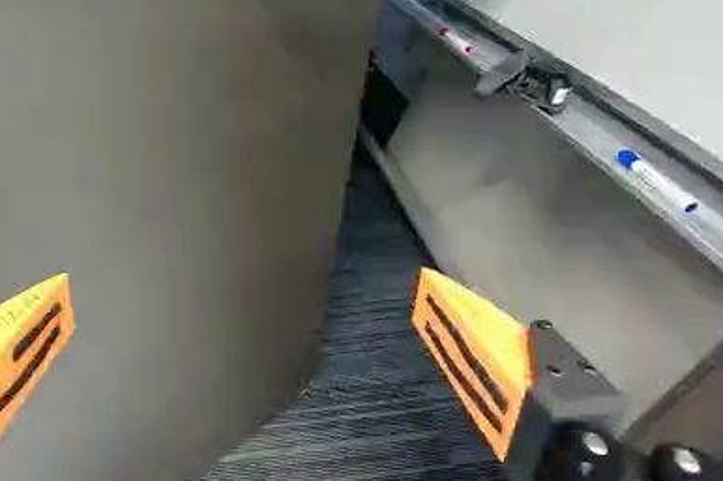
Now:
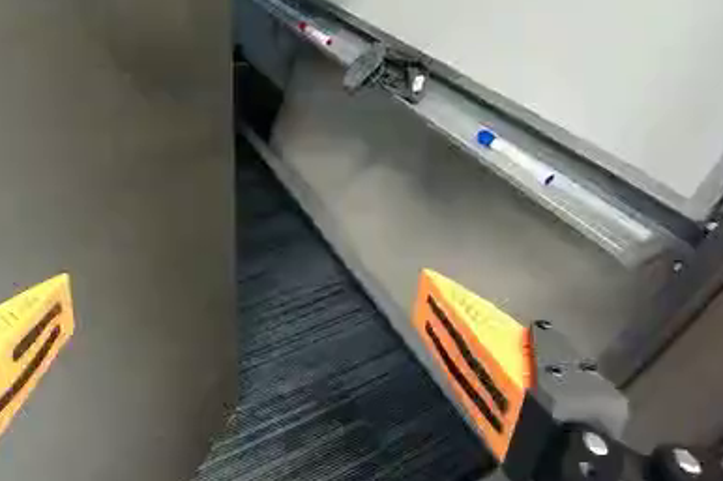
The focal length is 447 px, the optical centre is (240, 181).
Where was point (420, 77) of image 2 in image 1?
[563, 90]
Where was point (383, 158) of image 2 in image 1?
[507, 174]
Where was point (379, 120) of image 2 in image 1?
[509, 134]
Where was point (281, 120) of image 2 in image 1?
[402, 130]
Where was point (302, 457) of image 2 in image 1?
[368, 447]
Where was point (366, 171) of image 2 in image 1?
[486, 187]
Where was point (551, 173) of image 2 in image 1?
[694, 201]
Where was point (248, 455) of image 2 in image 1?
[315, 429]
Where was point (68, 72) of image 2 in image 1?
[244, 29]
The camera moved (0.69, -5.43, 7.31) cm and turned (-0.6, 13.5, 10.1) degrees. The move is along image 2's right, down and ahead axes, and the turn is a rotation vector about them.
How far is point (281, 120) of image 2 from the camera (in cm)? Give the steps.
In image 1: (402, 130)
Lens distortion: small
Corrected for the turn = (402, 130) rotated by (0.6, -13.5, -10.1) degrees = (280, 111)
Parallax in y = 111 - 120 = -9 px, too small to triangulate
Estimated depth ≈ 161.1 cm
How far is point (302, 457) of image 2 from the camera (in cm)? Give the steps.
In image 1: (368, 447)
Lens distortion: small
Corrected for the turn = (368, 447) rotated by (0.6, -13.5, -10.1) degrees = (301, 412)
Parallax in y = 412 - 457 = -45 px
Pixels from centre = 412 - 181 = 231 px
Depth = (focal length · move down - pixels from centre · move ahead) / parallax = (447 · (-5.43) - 231 · 7.31) / (-45) = (-2427.21 - 1688.61) / (-45) = -4115.82 / (-45) = 91.5 cm
